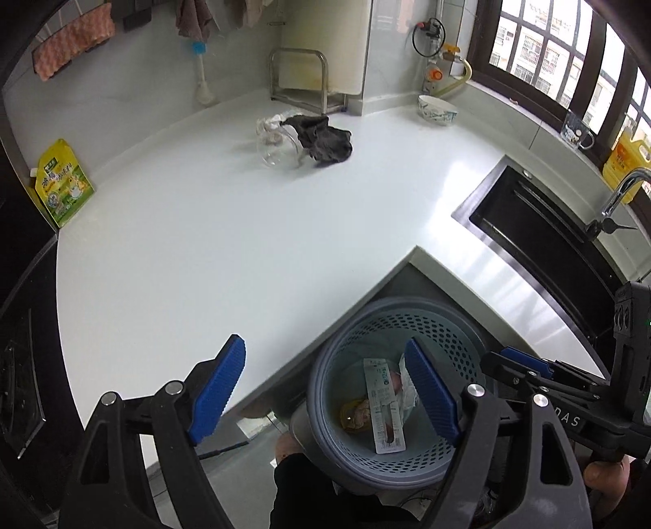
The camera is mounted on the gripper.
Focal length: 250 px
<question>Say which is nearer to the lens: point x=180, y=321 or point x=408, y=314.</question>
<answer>Point x=180, y=321 is nearer the lens.</answer>
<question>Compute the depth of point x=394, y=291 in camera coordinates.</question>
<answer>Looks like 36.0 cm.</answer>
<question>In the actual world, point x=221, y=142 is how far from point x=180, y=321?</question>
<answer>Somewhere around 38.1 cm.</answer>
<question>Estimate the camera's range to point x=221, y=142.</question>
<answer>Estimated at 43.0 cm.</answer>
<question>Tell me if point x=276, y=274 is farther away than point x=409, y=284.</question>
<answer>no</answer>
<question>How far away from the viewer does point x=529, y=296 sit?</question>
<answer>The depth is 26.4 cm.</answer>
